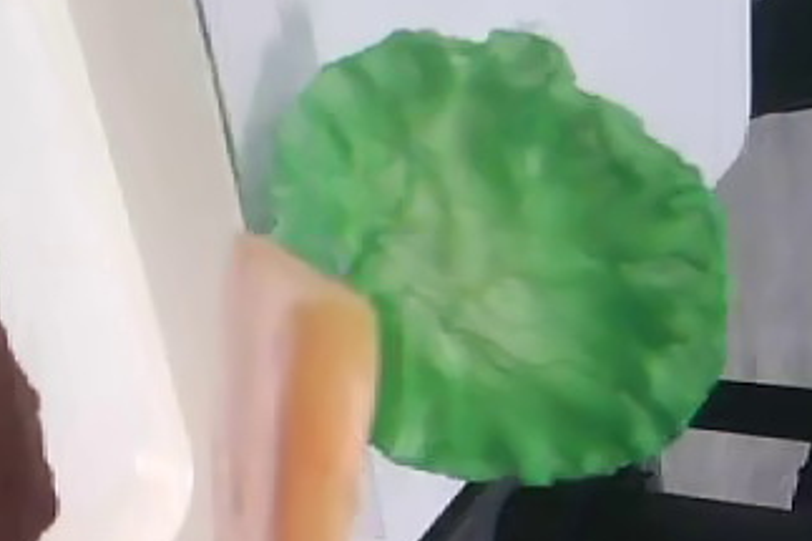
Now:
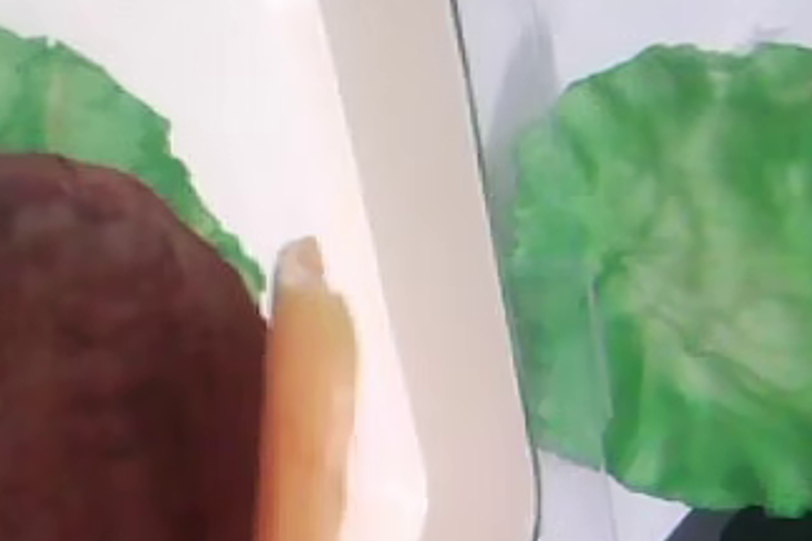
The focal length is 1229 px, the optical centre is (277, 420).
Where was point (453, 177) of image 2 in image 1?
[201, 153]
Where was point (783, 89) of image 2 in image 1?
[517, 74]
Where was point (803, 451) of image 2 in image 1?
[550, 422]
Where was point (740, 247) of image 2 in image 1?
[486, 227]
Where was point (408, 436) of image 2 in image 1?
[171, 413]
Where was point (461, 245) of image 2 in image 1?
[212, 221]
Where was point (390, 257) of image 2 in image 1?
[145, 234]
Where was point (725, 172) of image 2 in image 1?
[469, 154]
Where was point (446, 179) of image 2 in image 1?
[194, 156]
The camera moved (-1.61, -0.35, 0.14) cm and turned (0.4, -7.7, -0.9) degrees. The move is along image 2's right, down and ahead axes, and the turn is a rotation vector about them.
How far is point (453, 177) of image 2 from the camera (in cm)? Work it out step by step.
In image 1: (201, 153)
Lens distortion: small
Corrected for the turn = (201, 153) rotated by (-0.4, 7.7, 0.9) degrees = (371, 162)
Shift in x = 371 - 453 = -82 px
Pixels from centre = 371 - 277 = 94 px
Depth = (focal length * move right - pixels from centre * move ahead) / shift = (1229 * (-1.61) - 94 * 0.14) / (-82) = (-1978.69 - 13.16) / (-82) = -1991.85 / (-82) = 24.3 cm
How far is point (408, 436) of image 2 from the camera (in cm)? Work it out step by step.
In image 1: (171, 413)
Lens distortion: small
Corrected for the turn = (171, 413) rotated by (-0.4, 7.7, 0.9) degrees = (337, 421)
Shift in x = 337 - 408 = -71 px
Pixels from centre = 337 - 277 = 60 px
Depth = (focal length * move right - pixels from centre * move ahead) / shift = (1229 * (-1.61) - 60 * 0.14) / (-71) = (-1978.69 - 8.4) / (-71) = -1987.09 / (-71) = 28.0 cm
